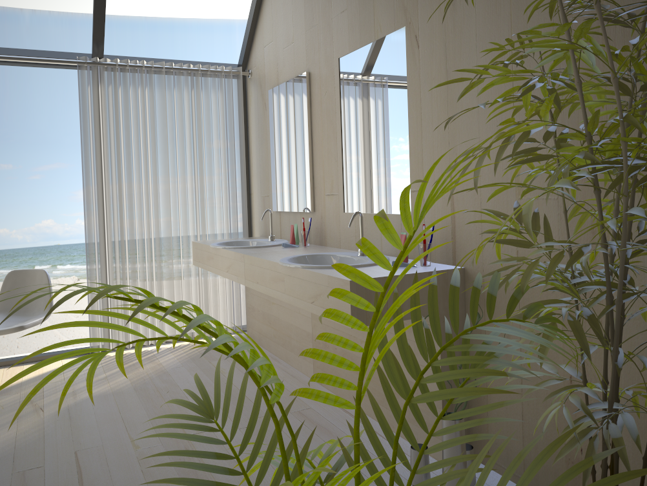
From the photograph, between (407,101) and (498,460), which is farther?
(407,101)

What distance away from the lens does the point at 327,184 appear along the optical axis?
3373 mm

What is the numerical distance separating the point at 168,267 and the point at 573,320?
3588 mm

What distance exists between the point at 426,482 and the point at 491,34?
68.1 inches

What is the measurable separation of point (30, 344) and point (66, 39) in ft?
23.3

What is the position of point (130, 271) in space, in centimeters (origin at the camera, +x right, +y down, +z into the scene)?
(-140, 21, 417)

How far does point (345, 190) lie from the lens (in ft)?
10.4

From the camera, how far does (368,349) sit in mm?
715

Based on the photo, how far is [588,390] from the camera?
1080mm

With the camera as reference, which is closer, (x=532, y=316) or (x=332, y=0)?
(x=532, y=316)

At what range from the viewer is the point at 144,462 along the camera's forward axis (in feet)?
8.02

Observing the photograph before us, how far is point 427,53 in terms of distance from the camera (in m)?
2.42

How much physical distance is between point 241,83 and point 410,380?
2814 millimetres

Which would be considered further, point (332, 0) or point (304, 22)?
point (304, 22)

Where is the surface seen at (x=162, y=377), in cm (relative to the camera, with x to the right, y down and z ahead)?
(-99, 82, 356)

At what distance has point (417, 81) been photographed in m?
2.50

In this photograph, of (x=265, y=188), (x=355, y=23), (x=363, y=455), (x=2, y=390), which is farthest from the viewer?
(x=265, y=188)

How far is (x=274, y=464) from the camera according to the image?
951 millimetres

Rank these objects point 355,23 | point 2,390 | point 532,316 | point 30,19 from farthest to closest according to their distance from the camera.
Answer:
point 30,19, point 2,390, point 355,23, point 532,316

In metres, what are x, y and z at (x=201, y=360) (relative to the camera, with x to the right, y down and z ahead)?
(-0.82, 0.79, 3.91)

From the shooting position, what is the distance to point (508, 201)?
6.81ft

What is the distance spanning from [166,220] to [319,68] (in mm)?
1681

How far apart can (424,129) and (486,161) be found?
416 mm
